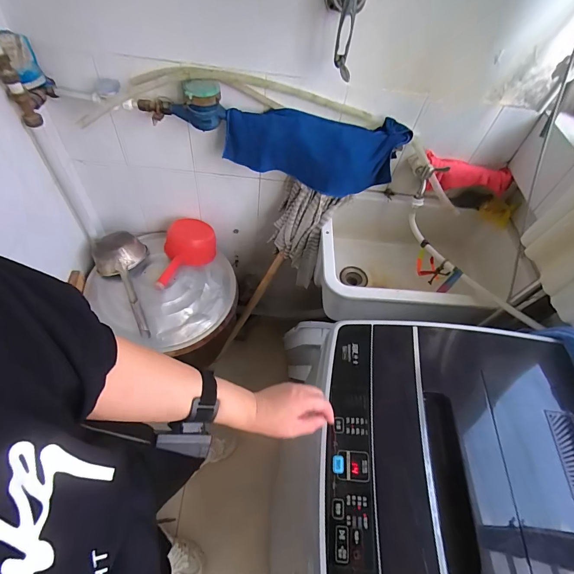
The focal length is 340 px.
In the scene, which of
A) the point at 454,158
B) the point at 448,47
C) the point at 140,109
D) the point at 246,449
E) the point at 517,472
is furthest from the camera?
the point at 246,449

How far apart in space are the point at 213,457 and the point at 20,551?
41.74 inches

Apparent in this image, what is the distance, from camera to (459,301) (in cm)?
85.2

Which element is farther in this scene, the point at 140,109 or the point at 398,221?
the point at 398,221

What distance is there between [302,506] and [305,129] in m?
1.313

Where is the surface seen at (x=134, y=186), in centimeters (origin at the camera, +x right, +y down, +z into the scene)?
(-47.6, -31.3, 105.2)

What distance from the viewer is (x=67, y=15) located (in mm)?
628

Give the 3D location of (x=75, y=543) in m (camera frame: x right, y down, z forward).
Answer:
(-0.160, 0.195, 0.255)

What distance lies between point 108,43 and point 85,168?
0.420 m

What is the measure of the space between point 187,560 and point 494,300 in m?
1.136

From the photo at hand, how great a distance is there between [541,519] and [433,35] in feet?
4.115

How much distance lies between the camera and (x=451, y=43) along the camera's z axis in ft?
2.320

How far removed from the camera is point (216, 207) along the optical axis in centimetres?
111.7

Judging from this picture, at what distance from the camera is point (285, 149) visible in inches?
34.07

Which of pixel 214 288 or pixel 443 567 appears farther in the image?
pixel 214 288

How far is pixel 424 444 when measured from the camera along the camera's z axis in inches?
20.21

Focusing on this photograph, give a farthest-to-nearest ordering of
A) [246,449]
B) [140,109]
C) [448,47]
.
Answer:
[246,449], [140,109], [448,47]

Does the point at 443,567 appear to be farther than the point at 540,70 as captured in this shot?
No

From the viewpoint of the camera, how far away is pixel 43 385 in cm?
25.1

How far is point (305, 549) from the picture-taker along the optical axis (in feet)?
3.945

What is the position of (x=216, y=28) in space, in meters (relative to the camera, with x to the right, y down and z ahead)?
(-0.129, -0.469, 0.612)

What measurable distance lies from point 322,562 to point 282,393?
0.228m

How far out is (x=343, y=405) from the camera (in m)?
0.561
